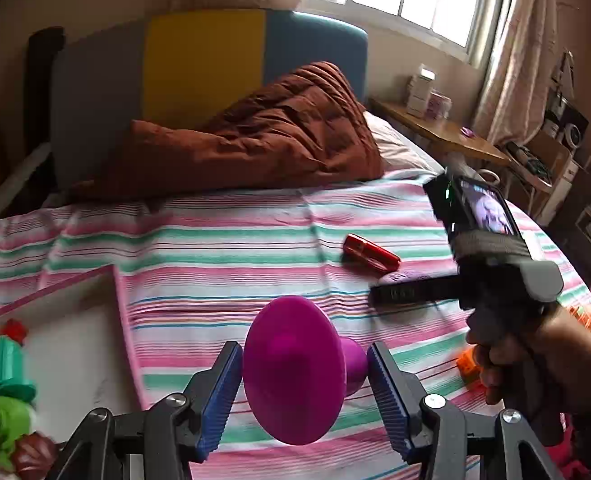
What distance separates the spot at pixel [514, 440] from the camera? 4.2 centimetres.
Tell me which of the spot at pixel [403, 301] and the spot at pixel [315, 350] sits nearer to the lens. The spot at pixel [315, 350].
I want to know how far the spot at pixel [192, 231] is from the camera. 31.6 centimetres.
